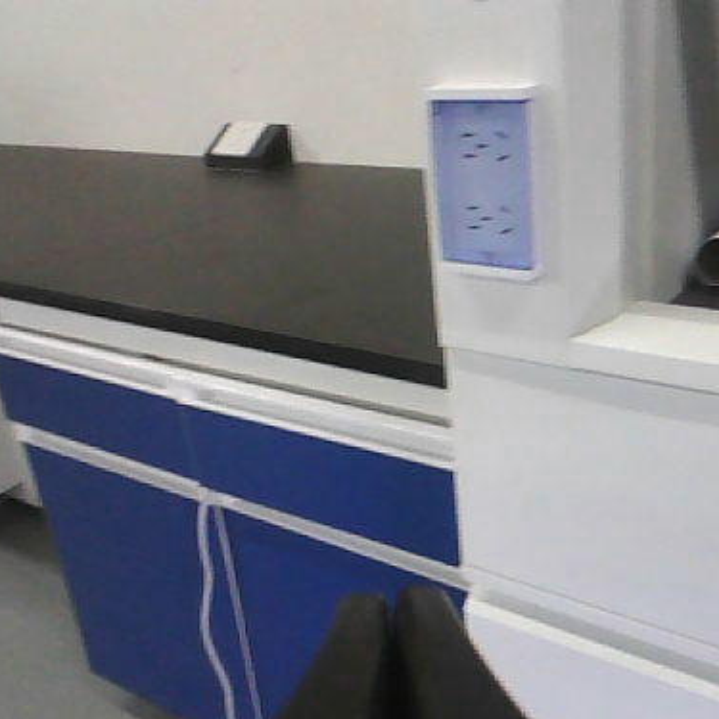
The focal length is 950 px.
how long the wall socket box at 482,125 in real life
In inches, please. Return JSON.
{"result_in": 4.5}
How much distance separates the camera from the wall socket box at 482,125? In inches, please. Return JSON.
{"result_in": 22.0}
